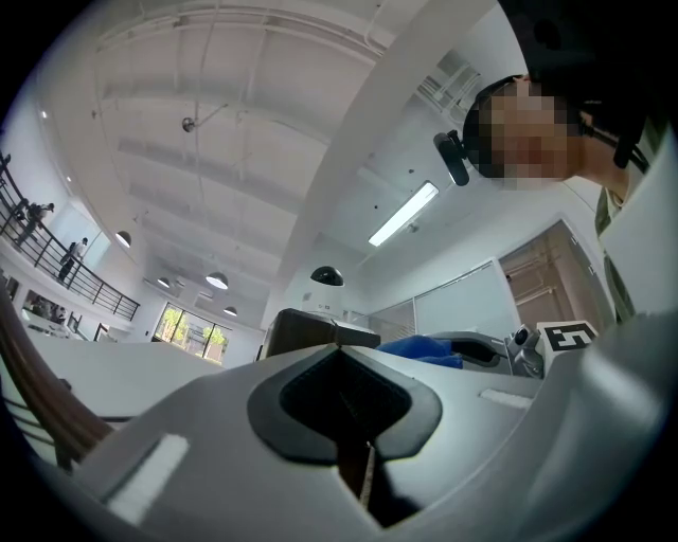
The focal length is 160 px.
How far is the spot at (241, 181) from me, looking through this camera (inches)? ~90.8 inches
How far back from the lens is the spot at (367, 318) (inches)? ~142.9 inches
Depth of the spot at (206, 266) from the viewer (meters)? ~3.966 meters
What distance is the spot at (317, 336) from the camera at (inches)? ~7.2 inches
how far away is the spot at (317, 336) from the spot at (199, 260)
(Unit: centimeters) ~539.8 centimeters
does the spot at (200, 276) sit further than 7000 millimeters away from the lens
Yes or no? No
